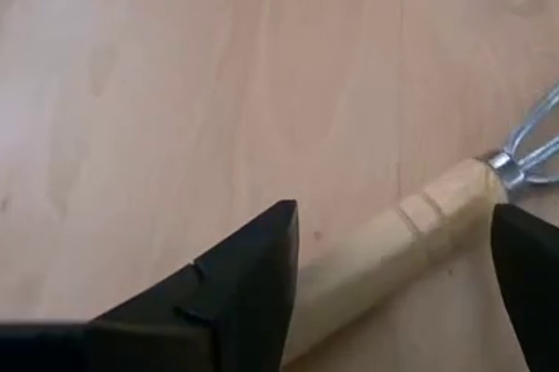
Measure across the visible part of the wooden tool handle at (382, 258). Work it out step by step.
True size ≈ 1.6 cm
Edge pixels: (362, 227), (400, 285)
Size in pixels = √((400 − 362)² + (285 − 227)²) = 69 px
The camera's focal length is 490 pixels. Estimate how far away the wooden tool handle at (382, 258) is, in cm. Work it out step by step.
Depth = focal length × true size ÷ size in pixels = 490 × 1.6 ÷ 69 = 11.4 cm
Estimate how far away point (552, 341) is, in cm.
8.1
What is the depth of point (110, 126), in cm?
14.7
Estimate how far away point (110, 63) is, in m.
0.158
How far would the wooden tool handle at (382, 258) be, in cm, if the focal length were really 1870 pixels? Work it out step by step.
Depth = focal length × true size ÷ size in pixels = 1870 × 1.6 ÷ 69 = 43.4 cm
